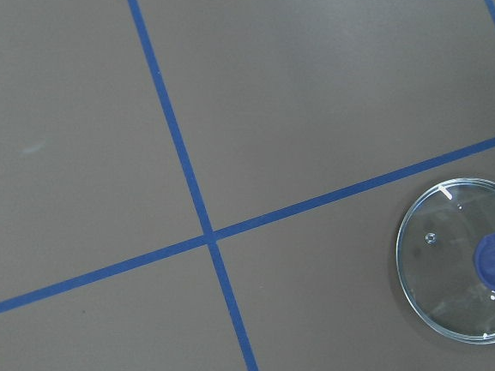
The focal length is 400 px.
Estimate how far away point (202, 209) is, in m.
0.41
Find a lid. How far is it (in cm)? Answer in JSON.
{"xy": [454, 245], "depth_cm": 42.9}
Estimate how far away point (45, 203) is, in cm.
39.7
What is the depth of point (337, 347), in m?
0.40
